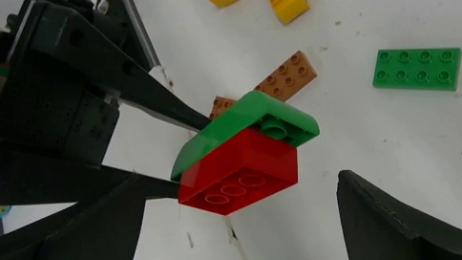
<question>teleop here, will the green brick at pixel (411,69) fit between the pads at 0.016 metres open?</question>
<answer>no</answer>
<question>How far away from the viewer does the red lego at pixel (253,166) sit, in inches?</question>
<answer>6.7 inches</answer>
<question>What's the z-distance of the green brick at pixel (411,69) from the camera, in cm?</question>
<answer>30.1 centimetres</answer>
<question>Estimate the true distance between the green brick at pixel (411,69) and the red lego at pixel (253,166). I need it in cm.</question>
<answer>19.4 centimetres</answer>
